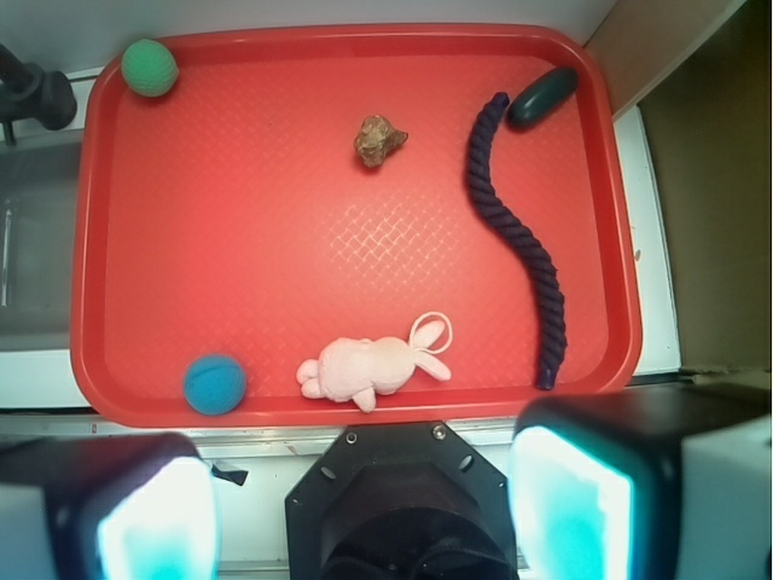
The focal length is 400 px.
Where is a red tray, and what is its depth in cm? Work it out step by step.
Position in the image: (89, 242)
Opposite edges: (76, 234), (625, 215)
Apparent size = √((625 - 76)² + (234 - 215)²) = 549 px
Actual size ≈ 41.1 cm
Depth = focal length · actual size / apparent size = 400 · 41.1 / 549 = 29.9 cm
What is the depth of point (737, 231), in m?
0.24
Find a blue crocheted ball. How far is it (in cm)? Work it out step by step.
Position in the image: (215, 383)
Opposite edges: (184, 386), (245, 386)
Apparent size = 245 - 184 = 61 px
Actual size ≈ 3.9 cm
Depth = focal length · actual size / apparent size = 400 · 3.9 / 61 = 25.6 cm
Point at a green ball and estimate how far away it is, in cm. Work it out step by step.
Position in the image: (150, 67)
Opposite edges: (149, 39), (149, 97)
Apparent size = 97 - 39 = 58 px
Actual size ≈ 4.4 cm
Depth = focal length · actual size / apparent size = 400 · 4.4 / 58 = 30.3 cm
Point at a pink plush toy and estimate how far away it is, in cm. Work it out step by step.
Position in the image: (368, 369)
Opposite edges: (302, 390), (446, 348)
Apparent size = √((446 - 302)² + (390 - 348)²) = 150 px
Actual size ≈ 10.5 cm
Depth = focal length · actual size / apparent size = 400 · 10.5 / 150 = 28.0 cm
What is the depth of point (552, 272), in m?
0.28
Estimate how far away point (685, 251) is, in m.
0.29
